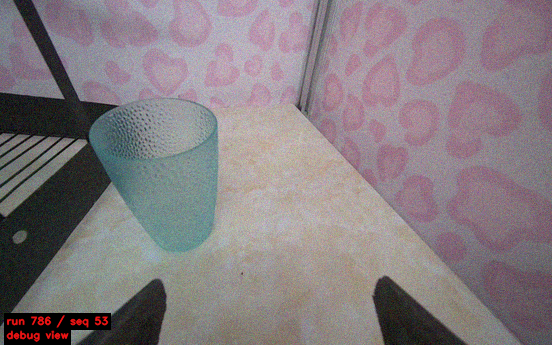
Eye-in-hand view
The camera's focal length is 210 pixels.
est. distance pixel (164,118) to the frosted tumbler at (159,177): 8 cm
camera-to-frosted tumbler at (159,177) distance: 12 cm
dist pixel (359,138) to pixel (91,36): 47 cm
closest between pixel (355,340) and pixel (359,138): pixel (355,340)
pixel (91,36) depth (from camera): 31 cm
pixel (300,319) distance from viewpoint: 17 cm
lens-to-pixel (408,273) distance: 21 cm
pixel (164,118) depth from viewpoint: 18 cm
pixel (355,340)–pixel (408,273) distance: 9 cm
